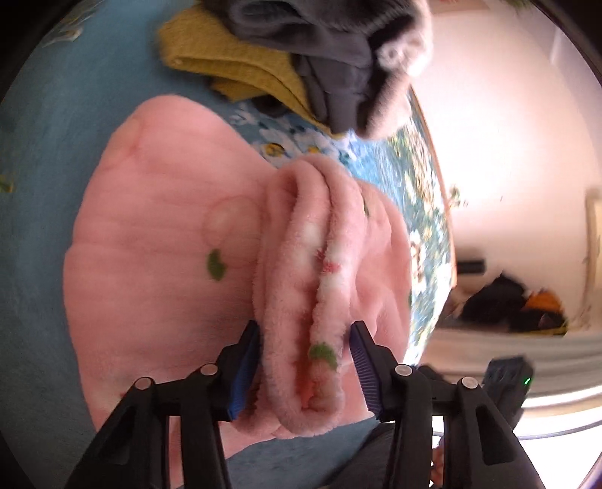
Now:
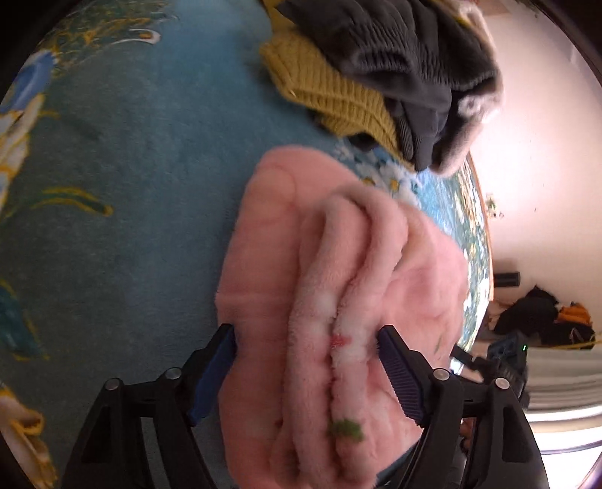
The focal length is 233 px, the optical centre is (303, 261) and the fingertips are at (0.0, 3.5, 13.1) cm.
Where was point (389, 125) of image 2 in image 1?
[296, 85]
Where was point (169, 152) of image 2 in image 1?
[60, 132]
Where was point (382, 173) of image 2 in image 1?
[297, 140]
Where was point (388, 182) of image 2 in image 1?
[305, 149]
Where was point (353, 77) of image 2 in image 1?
[250, 40]
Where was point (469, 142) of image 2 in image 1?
[397, 100]
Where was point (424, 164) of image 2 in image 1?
[342, 125]
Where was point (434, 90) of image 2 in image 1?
[344, 42]
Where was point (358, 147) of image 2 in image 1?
[265, 113]
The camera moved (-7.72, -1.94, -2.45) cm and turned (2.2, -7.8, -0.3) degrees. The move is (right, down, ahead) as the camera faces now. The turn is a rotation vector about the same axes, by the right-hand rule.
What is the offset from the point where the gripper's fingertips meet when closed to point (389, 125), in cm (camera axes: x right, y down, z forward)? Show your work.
In image 1: (296, 85)
Lens distortion: too large to triangulate
Estimated depth ≈ 18.9 cm
Right of the camera ≈ 8.5 cm
Down from the camera ≈ -13.4 cm
From the fingertips = (right, down, depth) - fingertips = (8.5, -13.4, 18.9) - (0.0, 3.5, 13.1) = (8.5, -16.9, 5.8) cm
Between the fingers? no
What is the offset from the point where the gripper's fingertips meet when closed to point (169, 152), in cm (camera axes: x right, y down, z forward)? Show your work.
In image 1: (60, 132)
Lens distortion: too large to triangulate
Estimated depth ≈ 12.6 cm
Right of the camera ≈ -9.1 cm
Down from the camera ≈ -7.5 cm
From the fingertips = (right, down, depth) - fingertips = (-9.1, -7.5, 12.6) - (0.0, 3.5, 13.1) = (-9.1, -11.0, -0.5) cm
Between the fingers? no
